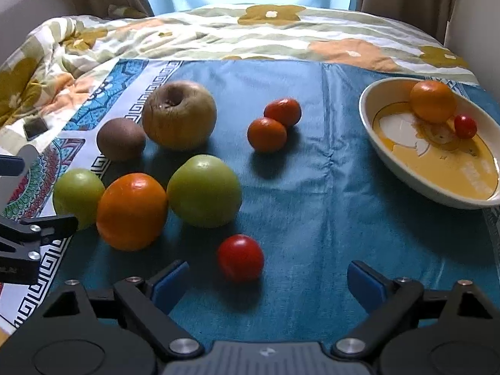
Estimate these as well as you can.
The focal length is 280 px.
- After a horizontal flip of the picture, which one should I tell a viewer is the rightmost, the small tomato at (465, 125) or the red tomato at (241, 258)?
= the red tomato
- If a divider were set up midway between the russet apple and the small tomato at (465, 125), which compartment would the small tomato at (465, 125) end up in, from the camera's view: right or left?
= right
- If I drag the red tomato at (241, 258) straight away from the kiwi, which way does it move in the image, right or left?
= right
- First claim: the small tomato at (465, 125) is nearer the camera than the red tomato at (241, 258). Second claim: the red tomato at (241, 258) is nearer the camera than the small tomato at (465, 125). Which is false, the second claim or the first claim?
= the first claim
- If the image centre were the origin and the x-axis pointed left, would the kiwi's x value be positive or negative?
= positive
